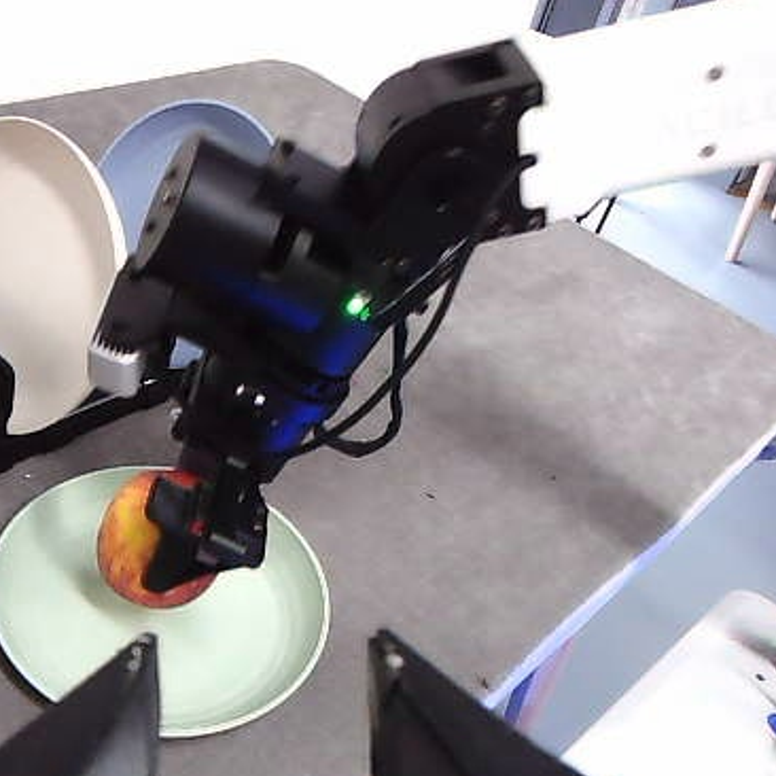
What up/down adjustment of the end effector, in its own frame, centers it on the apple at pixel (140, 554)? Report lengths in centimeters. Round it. The gripper's vertical error to the apple at pixel (140, 554), expressed in its own frame, is 15 centimeters down.
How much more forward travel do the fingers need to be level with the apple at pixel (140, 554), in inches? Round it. Approx. 14 inches.
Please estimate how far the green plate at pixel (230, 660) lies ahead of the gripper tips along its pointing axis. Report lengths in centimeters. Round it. About 38 centimeters, forward only.
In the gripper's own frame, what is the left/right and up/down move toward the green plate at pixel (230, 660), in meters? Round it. The gripper should go 0.02 meters left and 0.23 meters down.
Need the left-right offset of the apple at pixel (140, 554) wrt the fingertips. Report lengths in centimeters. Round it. It comes to 7 centimeters left.
